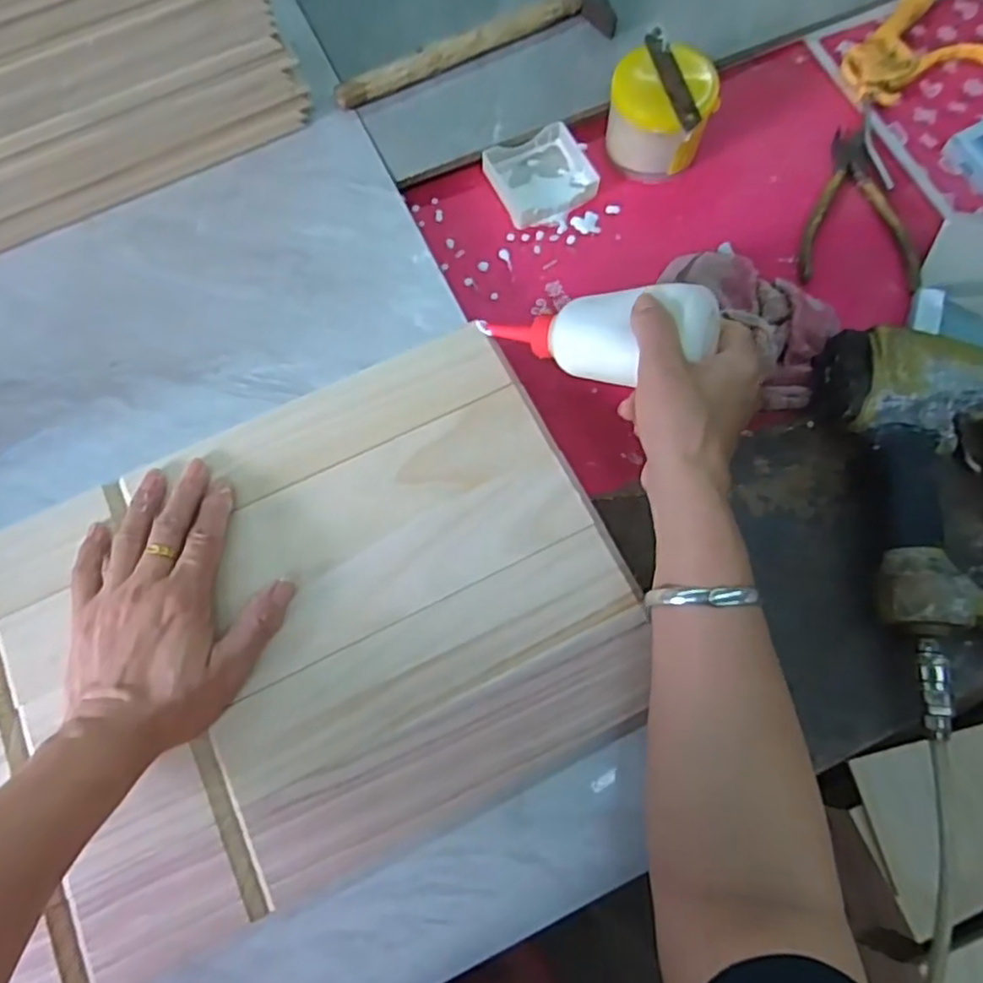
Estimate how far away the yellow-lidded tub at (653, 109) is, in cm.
53.2
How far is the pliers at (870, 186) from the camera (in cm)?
53.4
